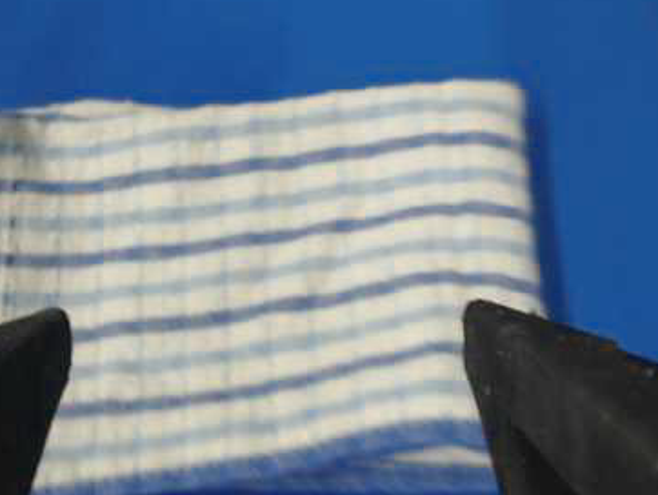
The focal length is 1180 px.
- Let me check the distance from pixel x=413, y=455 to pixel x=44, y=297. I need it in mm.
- 121mm
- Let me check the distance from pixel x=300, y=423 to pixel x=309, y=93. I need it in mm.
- 129mm
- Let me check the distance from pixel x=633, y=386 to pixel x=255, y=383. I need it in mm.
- 234mm
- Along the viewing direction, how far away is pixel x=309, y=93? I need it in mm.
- 406mm
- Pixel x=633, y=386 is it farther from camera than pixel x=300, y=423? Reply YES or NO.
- NO
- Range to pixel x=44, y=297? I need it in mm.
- 354mm
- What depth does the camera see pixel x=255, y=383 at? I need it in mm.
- 339mm
